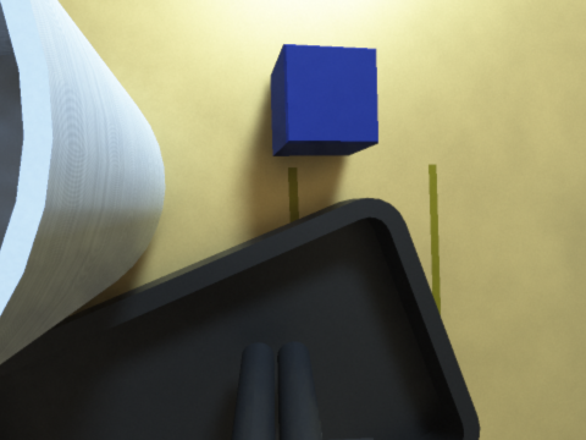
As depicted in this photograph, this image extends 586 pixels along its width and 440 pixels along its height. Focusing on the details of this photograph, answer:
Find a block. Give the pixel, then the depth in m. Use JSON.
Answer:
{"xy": [324, 100], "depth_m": 0.125}

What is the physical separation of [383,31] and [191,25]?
7.7 cm

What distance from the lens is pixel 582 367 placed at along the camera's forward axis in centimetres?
18.5

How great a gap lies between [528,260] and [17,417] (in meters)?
0.213

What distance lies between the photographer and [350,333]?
0.158 metres

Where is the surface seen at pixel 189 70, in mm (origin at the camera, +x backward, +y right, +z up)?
(-146, -39, 56)

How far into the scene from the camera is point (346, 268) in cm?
15.7

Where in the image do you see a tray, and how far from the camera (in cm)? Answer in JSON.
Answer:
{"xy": [205, 333], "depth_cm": 14.7}

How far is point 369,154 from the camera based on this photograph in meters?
0.161

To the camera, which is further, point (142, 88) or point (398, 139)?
point (398, 139)

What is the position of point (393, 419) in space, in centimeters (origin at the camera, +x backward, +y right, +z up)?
(-16.3, 4.2, -8.3)

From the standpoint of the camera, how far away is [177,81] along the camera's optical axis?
5.74 inches

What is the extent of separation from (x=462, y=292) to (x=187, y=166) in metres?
0.128

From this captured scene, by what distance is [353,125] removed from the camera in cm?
12.7

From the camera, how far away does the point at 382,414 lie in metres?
0.162

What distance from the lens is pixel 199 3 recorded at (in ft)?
0.481

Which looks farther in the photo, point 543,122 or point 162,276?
point 543,122

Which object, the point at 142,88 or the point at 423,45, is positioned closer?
the point at 142,88

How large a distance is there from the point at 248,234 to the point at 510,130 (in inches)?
4.92
